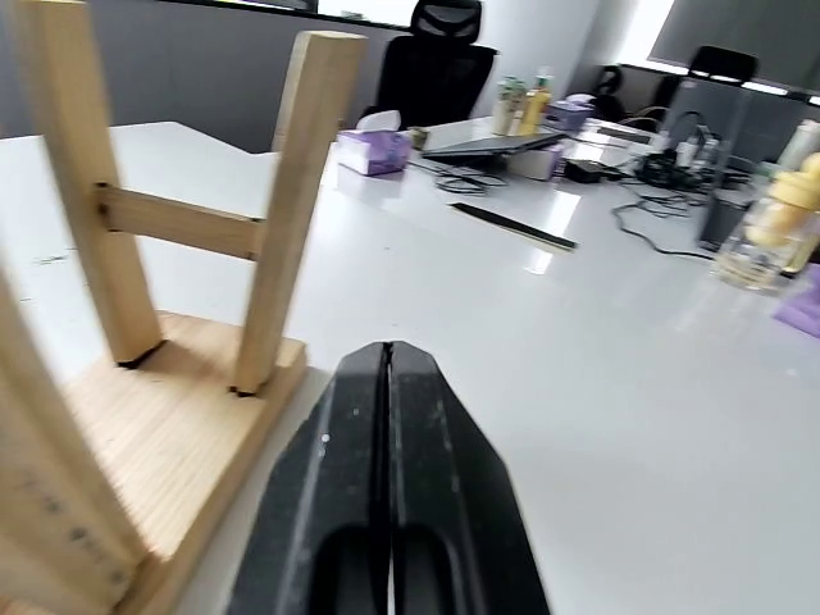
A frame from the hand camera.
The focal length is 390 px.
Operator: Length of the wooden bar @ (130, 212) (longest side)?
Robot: 84 mm
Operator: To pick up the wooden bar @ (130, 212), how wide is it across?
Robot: 20 mm
